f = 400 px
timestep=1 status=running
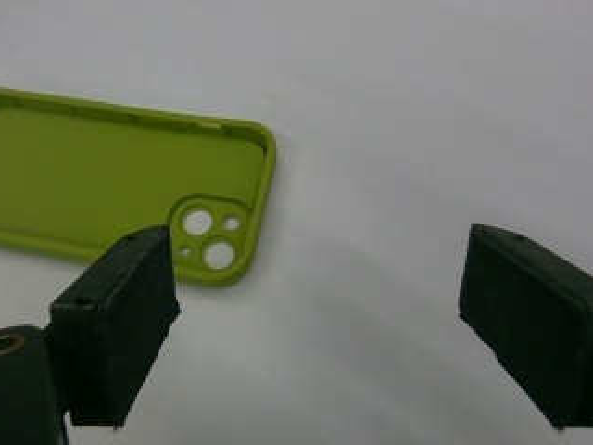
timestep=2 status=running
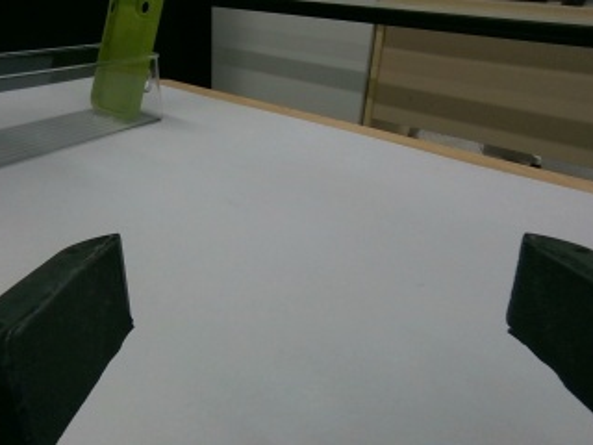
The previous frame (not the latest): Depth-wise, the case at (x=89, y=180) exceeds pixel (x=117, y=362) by 11.2cm.
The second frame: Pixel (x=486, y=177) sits 38.4cm from the camera.
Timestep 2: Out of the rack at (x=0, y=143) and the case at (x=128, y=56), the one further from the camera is the case.
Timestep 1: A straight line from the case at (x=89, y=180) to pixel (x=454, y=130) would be 17.3cm long.
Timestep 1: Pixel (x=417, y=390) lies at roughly 14.9cm from the camera.
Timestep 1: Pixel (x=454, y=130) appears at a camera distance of 19.6cm.
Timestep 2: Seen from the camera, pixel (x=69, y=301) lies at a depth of 6.8cm.
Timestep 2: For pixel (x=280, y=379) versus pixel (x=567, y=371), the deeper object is pixel (x=280, y=379).
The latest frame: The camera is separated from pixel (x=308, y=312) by 21.7cm.
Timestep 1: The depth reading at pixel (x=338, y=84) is 20.8cm.
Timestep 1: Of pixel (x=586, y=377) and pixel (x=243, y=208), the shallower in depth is pixel (x=586, y=377).
